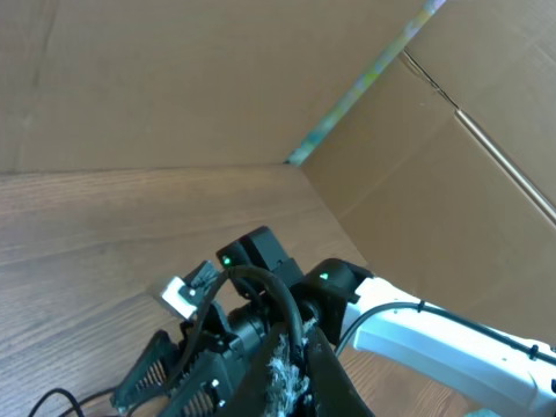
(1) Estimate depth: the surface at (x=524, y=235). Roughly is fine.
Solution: Maybe 0.80 m.
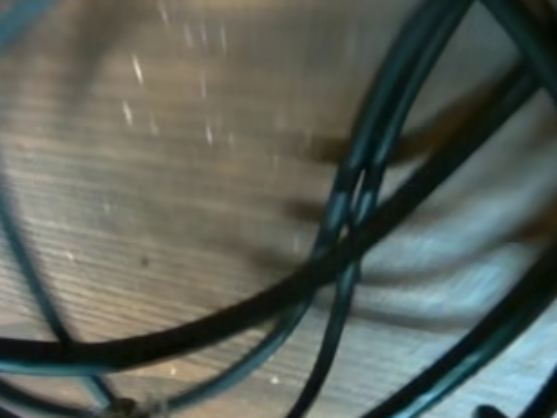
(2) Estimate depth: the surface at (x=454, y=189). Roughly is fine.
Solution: Maybe 0.11 m.
